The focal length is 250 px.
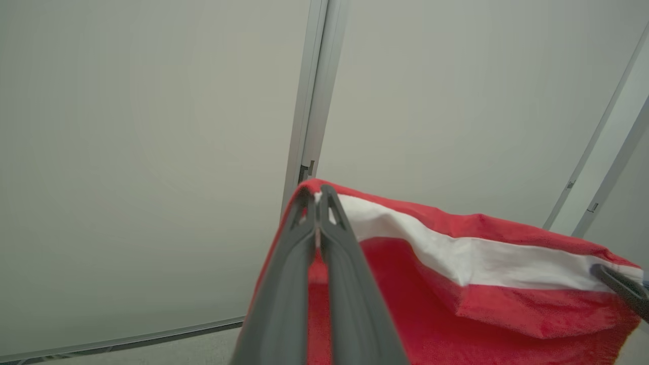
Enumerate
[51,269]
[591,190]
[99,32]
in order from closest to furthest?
1. [99,32]
2. [51,269]
3. [591,190]

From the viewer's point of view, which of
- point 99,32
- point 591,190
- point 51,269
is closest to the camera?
point 99,32

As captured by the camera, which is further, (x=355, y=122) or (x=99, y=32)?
(x=355, y=122)

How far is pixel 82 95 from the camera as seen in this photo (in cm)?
34.2

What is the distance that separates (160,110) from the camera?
38.4 centimetres

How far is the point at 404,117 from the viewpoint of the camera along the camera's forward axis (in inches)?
21.63

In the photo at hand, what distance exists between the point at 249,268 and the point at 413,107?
512mm

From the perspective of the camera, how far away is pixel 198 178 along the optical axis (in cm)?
44.3

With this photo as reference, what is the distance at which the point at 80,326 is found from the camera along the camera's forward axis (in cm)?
46.4

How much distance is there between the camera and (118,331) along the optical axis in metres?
0.496

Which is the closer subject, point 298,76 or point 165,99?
point 165,99

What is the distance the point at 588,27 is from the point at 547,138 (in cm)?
31.9

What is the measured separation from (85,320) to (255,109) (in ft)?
1.755

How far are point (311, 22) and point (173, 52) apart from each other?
0.226 metres

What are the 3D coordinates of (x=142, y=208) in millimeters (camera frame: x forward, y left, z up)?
(427, 317, -56)

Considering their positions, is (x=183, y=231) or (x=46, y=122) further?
(x=183, y=231)

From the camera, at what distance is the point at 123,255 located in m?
0.447

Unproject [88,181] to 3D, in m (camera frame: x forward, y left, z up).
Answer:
(0.383, 0.375, -0.008)

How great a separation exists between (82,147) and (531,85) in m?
0.983

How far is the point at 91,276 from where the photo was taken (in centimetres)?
43.9

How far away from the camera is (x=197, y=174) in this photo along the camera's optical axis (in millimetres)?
440

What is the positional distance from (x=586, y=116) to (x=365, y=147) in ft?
2.706

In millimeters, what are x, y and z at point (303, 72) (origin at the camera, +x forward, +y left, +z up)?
(442, 36, 186)
